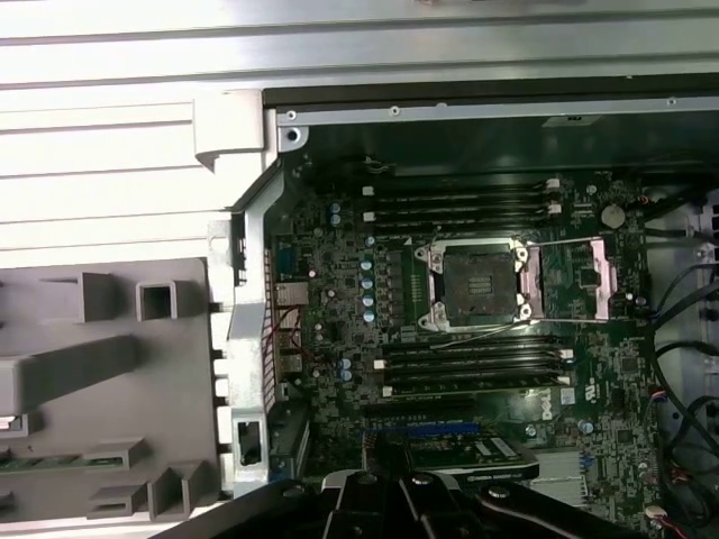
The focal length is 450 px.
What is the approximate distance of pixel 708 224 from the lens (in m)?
0.380

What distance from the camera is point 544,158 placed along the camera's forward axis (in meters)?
0.323

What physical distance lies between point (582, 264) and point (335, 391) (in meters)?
0.228

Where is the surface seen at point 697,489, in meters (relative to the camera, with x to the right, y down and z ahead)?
(0.272, 0.172, 0.354)

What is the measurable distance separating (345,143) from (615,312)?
26.6 cm

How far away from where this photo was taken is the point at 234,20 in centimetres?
38.4

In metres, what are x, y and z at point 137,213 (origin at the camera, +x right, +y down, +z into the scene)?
(-0.188, -0.053, 0.378)

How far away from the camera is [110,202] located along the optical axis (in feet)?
1.241

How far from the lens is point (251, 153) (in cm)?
21.3

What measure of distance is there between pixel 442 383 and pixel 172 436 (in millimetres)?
227

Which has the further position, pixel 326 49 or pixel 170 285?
pixel 326 49

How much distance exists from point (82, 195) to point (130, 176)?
0.045 meters

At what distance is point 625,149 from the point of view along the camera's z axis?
0.306 meters

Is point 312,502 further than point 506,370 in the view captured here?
No

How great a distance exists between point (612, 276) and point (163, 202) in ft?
1.165

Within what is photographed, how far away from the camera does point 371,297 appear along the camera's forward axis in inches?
14.07

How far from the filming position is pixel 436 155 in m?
0.304

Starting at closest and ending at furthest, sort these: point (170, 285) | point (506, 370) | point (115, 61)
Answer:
point (170, 285), point (506, 370), point (115, 61)

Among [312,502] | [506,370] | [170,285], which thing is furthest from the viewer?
[506,370]

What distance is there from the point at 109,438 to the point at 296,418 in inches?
6.89

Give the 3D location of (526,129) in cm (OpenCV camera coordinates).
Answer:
(9.1, -7.9, 24.1)

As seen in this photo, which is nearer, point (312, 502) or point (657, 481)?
point (312, 502)

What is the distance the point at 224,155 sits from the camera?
0.214 metres
